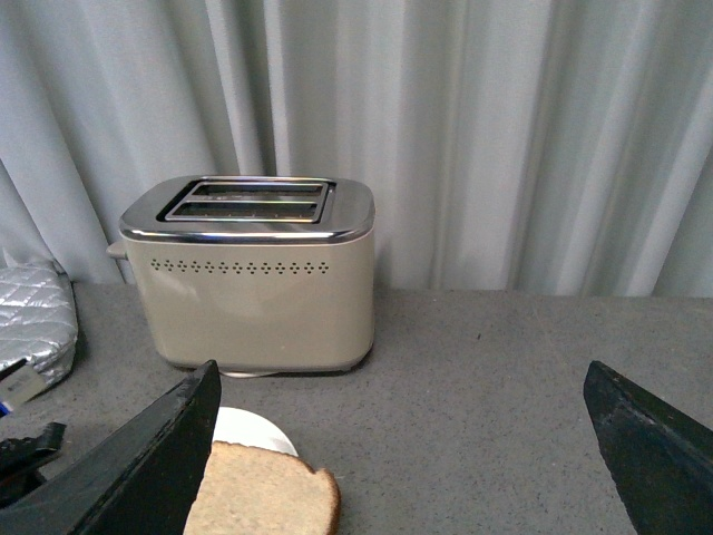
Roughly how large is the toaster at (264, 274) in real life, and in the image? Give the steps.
Physical span ≈ 23.4 cm
Opposite edges: (135, 274), (372, 274)
Apparent span = 372 - 135 = 237 px
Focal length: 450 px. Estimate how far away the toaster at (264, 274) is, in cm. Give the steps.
Depth = focal length × physical span / apparent span = 450 × 23.4 / 237 = 44.4 cm
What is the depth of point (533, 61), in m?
0.49
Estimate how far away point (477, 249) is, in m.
0.65
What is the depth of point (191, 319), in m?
0.45
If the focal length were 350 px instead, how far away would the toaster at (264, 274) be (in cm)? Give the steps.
Depth = focal length × physical span / apparent span = 350 × 23.4 / 237 = 34.6 cm
